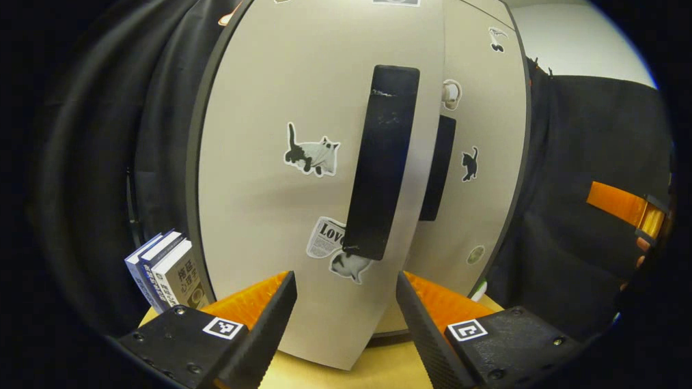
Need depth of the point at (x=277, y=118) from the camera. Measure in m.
0.183 m
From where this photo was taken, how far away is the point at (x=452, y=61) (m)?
0.217 m
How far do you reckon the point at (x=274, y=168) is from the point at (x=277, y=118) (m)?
0.053 m
